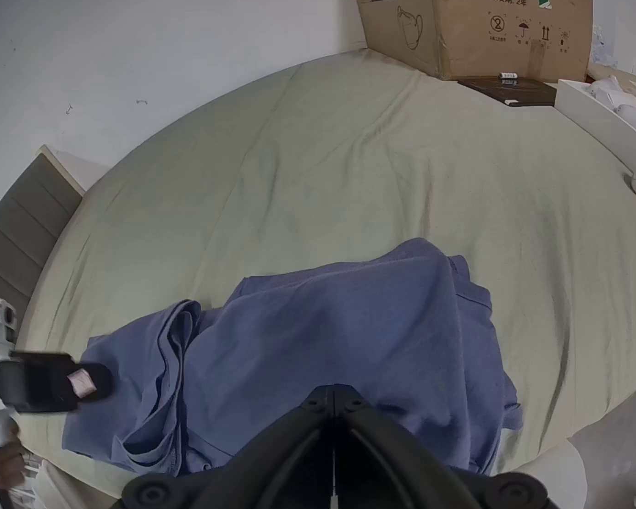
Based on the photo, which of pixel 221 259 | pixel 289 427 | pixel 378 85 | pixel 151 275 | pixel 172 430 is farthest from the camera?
pixel 378 85

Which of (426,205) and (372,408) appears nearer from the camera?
(372,408)

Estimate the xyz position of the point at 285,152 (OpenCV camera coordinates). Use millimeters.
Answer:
(-48, -151, 368)

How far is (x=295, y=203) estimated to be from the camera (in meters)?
0.286

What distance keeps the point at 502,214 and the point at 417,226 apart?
0.086 metres

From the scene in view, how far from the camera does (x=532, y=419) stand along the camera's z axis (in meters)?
0.104

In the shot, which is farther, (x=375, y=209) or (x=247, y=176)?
(x=247, y=176)

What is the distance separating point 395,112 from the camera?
0.367m

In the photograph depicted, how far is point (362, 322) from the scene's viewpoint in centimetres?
14.1

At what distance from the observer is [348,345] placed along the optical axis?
0.140 m

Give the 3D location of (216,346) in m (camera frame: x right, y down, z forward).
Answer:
(-0.076, 0.066, 0.175)

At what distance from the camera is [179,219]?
0.354 m

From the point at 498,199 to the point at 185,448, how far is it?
1.152 feet

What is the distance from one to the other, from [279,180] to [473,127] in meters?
0.280

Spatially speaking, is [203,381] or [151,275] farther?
[151,275]

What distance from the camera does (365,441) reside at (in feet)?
0.202

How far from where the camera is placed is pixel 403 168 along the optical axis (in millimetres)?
273

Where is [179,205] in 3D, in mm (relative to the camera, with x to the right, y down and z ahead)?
(-225, -83, 382)

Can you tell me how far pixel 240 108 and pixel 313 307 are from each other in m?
0.675

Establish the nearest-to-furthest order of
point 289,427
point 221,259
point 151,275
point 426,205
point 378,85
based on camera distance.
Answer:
point 289,427, point 426,205, point 221,259, point 151,275, point 378,85

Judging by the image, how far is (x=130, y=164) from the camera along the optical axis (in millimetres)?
756

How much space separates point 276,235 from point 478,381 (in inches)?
8.61

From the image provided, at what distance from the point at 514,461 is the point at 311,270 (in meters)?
0.214
